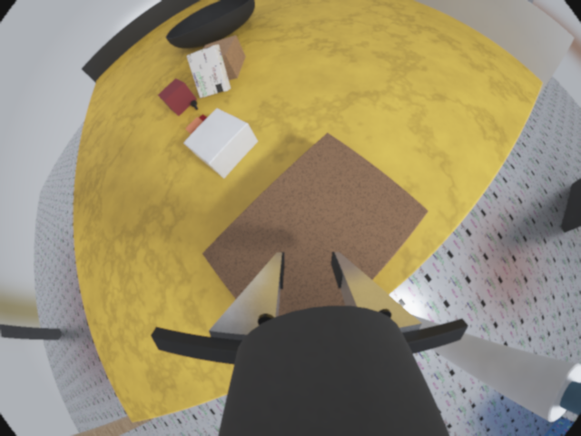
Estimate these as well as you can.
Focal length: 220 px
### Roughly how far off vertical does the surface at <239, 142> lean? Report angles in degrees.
0

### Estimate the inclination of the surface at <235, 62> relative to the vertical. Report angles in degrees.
0

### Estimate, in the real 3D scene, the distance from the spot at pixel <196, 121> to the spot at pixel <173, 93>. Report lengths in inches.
2.8

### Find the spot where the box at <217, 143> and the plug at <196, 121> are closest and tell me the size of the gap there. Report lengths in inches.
1.5

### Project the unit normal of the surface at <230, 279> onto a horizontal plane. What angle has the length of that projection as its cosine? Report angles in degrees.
90

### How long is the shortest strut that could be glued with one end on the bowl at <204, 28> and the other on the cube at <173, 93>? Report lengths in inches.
5.7

